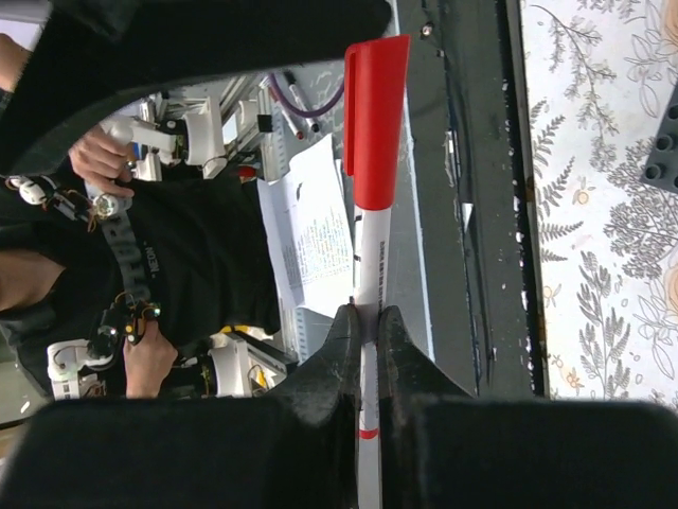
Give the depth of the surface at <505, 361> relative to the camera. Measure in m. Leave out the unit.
0.366

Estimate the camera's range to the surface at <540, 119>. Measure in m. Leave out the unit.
0.313

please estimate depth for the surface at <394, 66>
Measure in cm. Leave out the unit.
10.1

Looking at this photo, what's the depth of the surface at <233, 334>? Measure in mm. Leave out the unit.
1072

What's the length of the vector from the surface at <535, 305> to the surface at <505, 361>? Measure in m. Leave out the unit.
0.055

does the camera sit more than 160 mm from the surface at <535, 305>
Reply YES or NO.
YES

